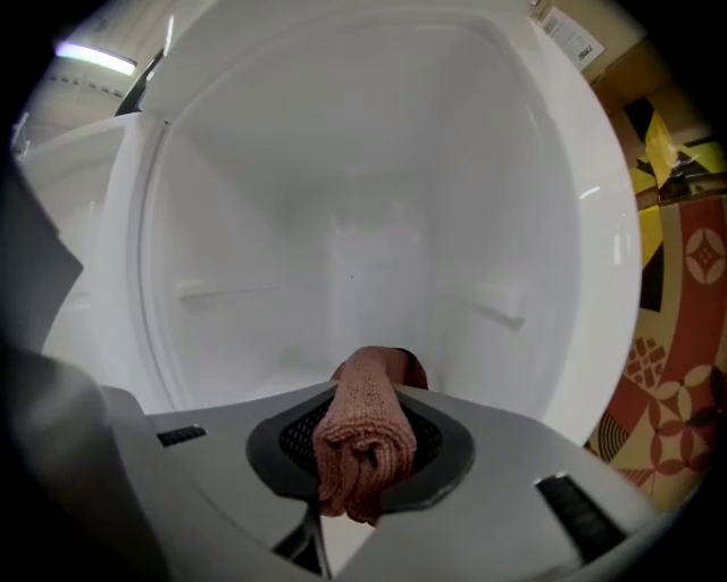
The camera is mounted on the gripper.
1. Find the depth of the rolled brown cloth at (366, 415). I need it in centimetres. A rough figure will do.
6 cm
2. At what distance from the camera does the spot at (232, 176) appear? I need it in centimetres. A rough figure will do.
14 cm
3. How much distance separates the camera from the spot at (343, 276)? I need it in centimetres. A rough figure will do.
21 cm
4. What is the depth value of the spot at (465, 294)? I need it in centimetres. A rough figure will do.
18 cm
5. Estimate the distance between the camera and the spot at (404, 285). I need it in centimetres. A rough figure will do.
20 cm
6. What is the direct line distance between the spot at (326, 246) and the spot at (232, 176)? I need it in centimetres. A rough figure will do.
14 cm
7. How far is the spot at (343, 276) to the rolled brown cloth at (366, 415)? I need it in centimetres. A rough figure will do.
17 cm
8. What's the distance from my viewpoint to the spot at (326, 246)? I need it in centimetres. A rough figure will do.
21 cm
